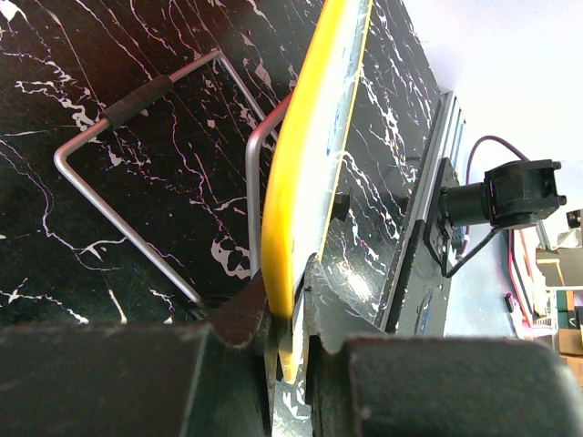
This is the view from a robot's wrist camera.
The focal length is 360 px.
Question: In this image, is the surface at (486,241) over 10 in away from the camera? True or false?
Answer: True.

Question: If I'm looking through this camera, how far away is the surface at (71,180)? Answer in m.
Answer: About 0.178 m from the camera.

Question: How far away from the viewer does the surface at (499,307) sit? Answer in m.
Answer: 0.747 m or so.

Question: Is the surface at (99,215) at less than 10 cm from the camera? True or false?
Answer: False.

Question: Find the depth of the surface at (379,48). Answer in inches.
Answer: 19.1 in from the camera.

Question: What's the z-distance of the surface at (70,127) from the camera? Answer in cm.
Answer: The depth is 18.2 cm.

